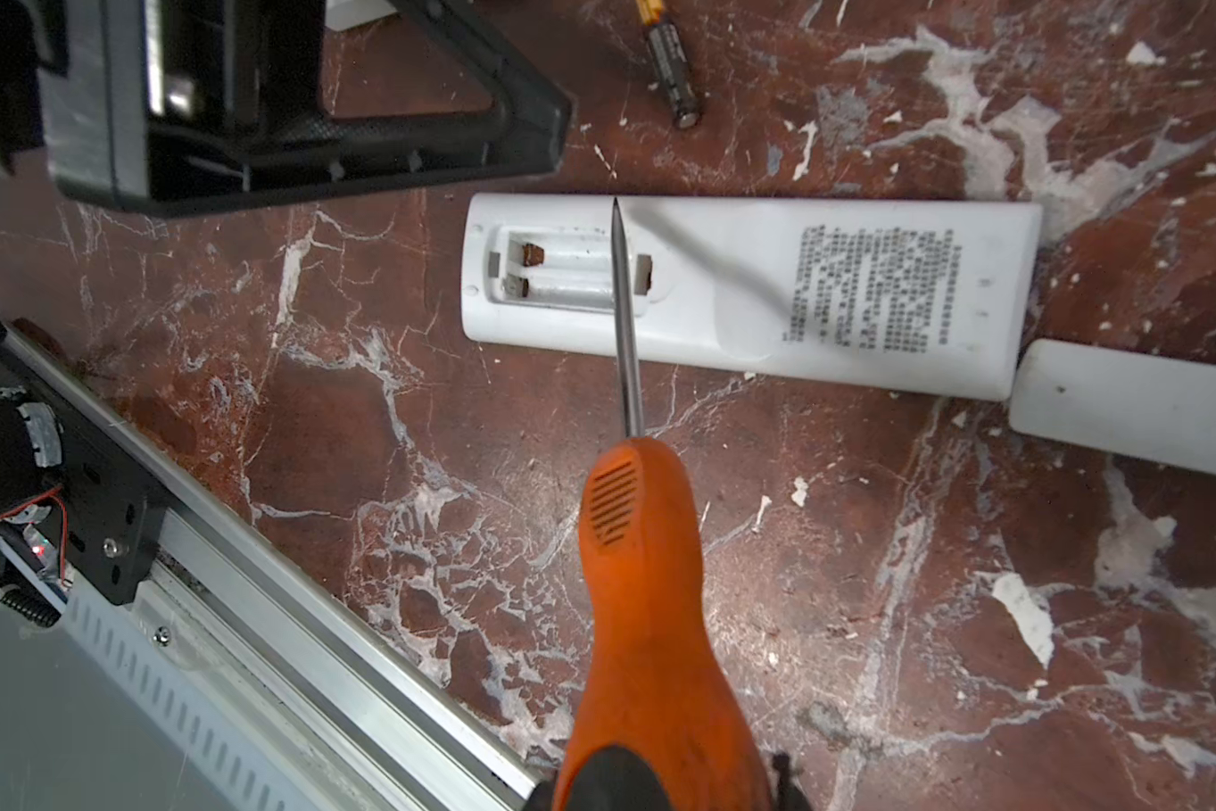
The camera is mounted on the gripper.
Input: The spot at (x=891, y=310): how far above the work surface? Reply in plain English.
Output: It's 2 cm up.
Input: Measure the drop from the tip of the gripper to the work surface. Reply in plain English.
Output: The drop is 12 cm.
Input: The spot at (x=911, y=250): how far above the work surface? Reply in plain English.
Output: It's 2 cm up.
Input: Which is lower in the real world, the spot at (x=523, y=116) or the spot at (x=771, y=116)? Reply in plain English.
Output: The spot at (x=771, y=116) is lower.
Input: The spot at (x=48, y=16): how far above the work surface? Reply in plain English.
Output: It's 14 cm up.
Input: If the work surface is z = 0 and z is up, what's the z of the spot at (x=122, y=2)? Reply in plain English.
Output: Its height is 14 cm.
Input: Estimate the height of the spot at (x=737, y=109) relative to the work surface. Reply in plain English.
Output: Its height is 0 cm.
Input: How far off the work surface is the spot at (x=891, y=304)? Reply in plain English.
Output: It's 2 cm up.
